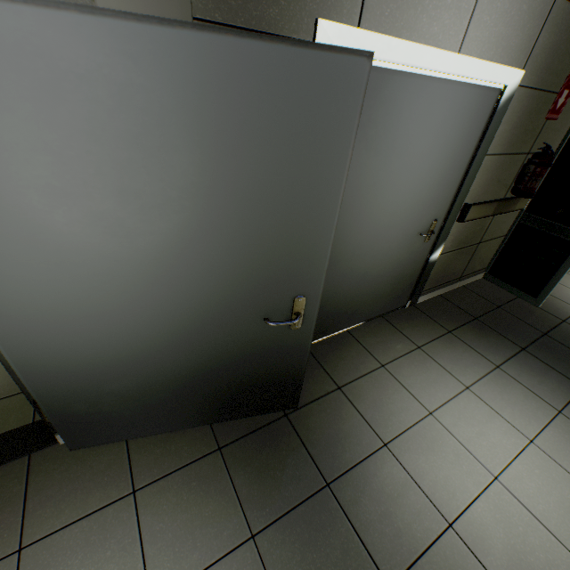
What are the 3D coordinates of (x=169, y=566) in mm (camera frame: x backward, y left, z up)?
(-1381, 559, -1366)

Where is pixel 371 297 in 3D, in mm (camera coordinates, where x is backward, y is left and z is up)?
(-2756, -840, -125)

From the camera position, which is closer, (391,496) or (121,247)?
(121,247)

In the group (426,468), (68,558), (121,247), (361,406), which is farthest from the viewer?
(361,406)

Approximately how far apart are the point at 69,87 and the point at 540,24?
9.39 feet

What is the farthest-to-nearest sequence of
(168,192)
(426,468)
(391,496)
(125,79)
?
(426,468) > (391,496) > (168,192) > (125,79)

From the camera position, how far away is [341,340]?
273 cm

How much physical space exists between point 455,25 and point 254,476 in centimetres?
286

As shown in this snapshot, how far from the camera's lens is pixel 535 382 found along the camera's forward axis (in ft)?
8.34

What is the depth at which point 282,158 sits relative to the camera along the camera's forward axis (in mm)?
1038

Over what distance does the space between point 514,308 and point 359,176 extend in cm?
298

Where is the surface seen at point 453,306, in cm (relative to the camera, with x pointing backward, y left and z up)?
(-336, -199, -26)

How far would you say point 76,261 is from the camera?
1.07 meters

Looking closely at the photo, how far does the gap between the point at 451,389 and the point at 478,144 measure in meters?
2.02

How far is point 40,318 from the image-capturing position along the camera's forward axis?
46.0 inches

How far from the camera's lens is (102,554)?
1394 mm

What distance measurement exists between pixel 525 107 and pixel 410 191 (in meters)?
1.30

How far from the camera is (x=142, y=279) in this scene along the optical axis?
46.4 inches

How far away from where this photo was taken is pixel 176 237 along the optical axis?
43.8 inches

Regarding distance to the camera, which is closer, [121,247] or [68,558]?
[121,247]

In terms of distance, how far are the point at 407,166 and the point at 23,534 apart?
10.0 feet

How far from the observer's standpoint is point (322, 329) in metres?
2.62

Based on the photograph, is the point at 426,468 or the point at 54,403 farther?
the point at 426,468
